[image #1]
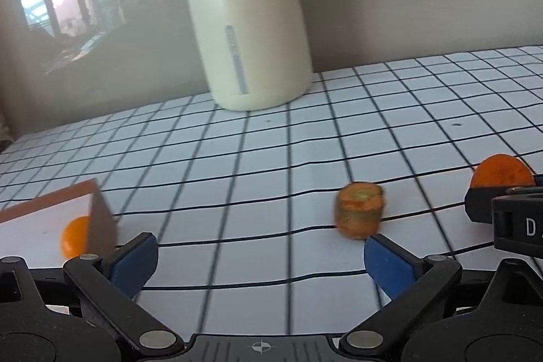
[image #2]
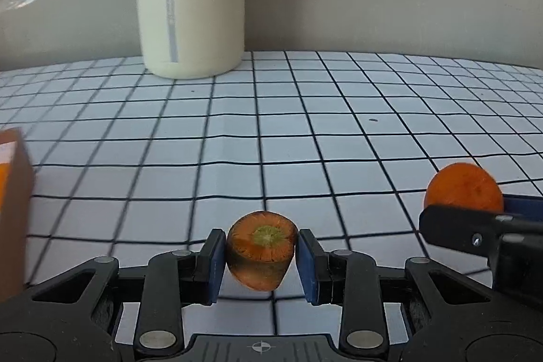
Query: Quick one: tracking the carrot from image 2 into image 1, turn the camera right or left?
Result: right
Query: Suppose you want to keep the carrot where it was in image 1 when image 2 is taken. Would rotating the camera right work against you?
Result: yes
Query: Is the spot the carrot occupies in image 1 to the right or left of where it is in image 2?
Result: right
